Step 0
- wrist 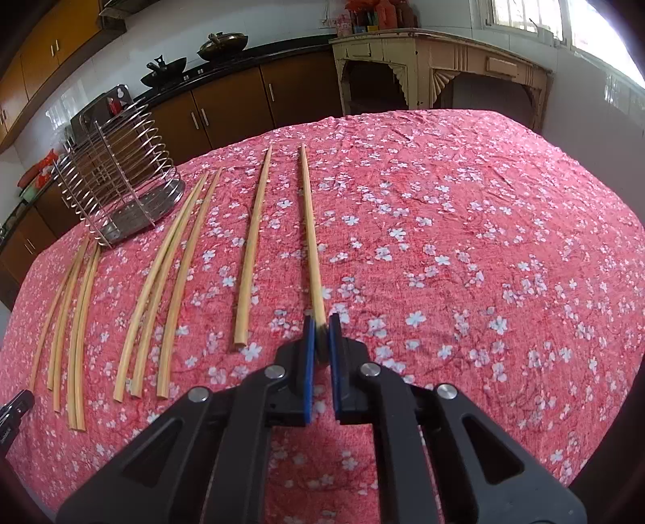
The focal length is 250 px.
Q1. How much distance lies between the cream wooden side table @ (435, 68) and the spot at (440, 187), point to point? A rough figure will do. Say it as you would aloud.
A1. Five hundred ninety millimetres.

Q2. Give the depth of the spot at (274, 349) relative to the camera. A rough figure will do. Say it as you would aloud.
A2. One hundred twenty-four millimetres.

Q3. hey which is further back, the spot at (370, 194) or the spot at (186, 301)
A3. The spot at (370, 194).

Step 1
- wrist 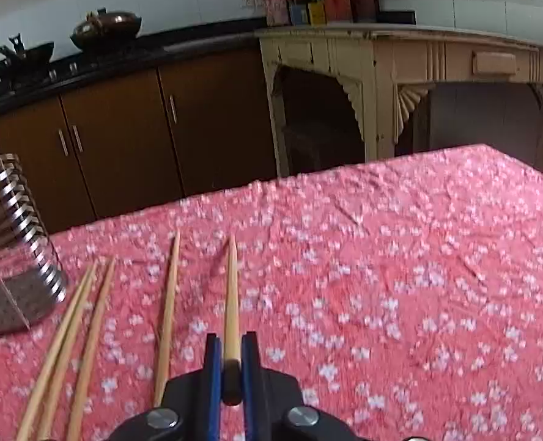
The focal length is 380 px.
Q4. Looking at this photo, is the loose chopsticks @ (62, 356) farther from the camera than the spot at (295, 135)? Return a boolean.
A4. False

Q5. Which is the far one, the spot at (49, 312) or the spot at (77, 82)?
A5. The spot at (77, 82).

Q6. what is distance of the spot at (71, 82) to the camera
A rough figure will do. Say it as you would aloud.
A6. One thousand one hundred thirty-nine millimetres.

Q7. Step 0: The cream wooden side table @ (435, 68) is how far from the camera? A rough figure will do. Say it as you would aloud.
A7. Four hundred seventy-seven millimetres.

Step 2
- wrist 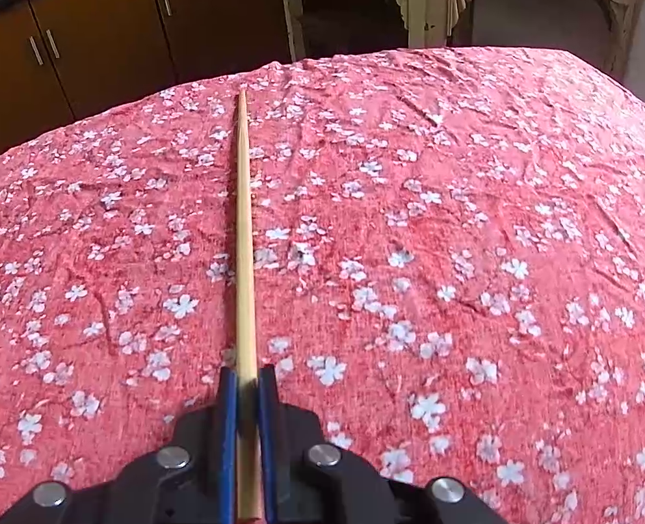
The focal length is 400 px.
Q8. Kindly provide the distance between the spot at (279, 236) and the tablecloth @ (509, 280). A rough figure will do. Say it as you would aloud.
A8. One hundred one millimetres.

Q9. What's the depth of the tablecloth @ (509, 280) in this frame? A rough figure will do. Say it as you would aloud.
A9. One hundred fifty-five millimetres.

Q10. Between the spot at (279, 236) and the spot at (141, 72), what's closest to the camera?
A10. The spot at (279, 236).

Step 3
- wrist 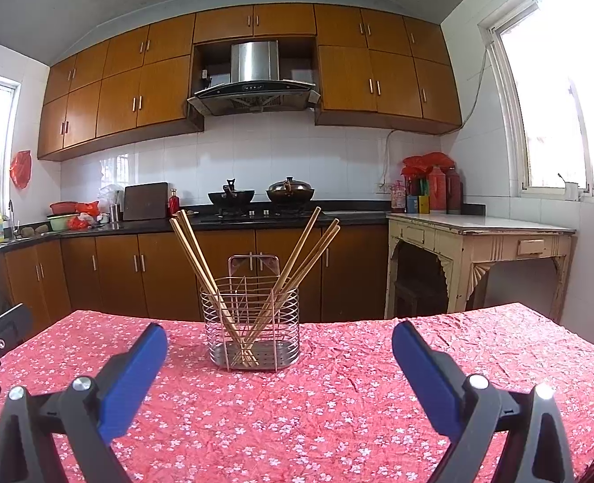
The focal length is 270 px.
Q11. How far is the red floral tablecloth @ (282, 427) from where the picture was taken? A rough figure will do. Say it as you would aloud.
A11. Two hundred sixty-two millimetres.

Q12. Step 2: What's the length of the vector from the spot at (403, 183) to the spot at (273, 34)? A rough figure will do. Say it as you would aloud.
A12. One thousand two hundred fifty-two millimetres.

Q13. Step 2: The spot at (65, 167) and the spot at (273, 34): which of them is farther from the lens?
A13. The spot at (273, 34).

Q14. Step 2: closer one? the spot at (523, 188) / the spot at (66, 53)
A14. The spot at (523, 188).

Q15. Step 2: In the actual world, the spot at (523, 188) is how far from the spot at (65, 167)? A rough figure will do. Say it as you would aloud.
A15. Two hundred seventy-seven millimetres.

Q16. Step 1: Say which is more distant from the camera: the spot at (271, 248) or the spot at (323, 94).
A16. The spot at (323, 94).

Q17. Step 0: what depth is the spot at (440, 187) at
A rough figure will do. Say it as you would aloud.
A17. One hundred ninety-seven millimetres.

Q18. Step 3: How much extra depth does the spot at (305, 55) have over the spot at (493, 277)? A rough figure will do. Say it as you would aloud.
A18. Three hundred eighty-one millimetres.

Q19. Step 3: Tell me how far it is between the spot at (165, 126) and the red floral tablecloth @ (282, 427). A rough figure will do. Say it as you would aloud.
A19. One thousand nine hundred sixty-three millimetres.

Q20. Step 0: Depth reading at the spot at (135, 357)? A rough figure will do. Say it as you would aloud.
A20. One hundred twenty-five millimetres.

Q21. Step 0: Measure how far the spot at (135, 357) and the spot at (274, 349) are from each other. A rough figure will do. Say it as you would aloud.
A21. One hundred six millimetres.

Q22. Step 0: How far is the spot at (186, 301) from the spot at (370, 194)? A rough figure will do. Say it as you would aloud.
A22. One hundred sixty-five millimetres.

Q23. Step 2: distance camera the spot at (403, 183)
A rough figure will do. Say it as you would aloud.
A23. One hundred ninety-eight millimetres.

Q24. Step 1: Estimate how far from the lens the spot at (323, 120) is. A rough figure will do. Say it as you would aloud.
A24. One thousand three hundred ten millimetres.

